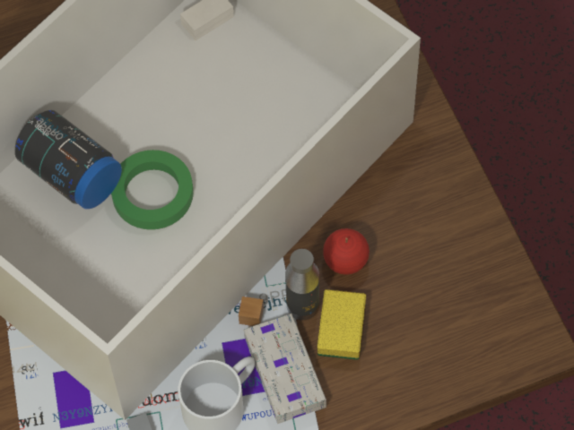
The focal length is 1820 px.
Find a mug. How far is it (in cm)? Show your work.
Position in the image: (213, 394)
Opposite edges: (178, 393), (241, 393)
Apparent size = 241 - 178 = 63 px
Physical size ≈ 8.5 cm
Depth = focal length × physical size / apparent size = 1820 × 8.5 / 63 = 245.6 cm
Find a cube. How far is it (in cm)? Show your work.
Position in the image: (250, 311)
Opposite edges: (248, 324), (253, 299)
Apparent size = √((253 - 248)² + (324 - 299)²) = 25 px
Physical size ≈ 3.5 cm
Depth = focal length × physical size / apparent size = 1820 × 3.5 / 25 = 254.8 cm
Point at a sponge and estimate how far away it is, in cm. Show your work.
Position in the image: (341, 324)
Opposite edges: (337, 356), (345, 292)
Apparent size = √((345 - 337)² + (356 - 292)²) = 64 px
Physical size ≈ 8.9 cm
Depth = focal length × physical size / apparent size = 1820 × 8.9 / 64 = 253.1 cm
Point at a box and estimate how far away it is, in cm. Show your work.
Position in the image: (284, 368)
Opposite edges: (267, 322), (302, 415)
Apparent size = √((302 - 267)² + (415 - 322)²) = 99 px
Physical size ≈ 13.5 cm
Depth = focal length × physical size / apparent size = 1820 × 13.5 / 99 = 248.2 cm
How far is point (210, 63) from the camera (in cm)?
265.1
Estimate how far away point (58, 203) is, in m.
2.548
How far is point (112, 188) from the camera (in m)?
2.520
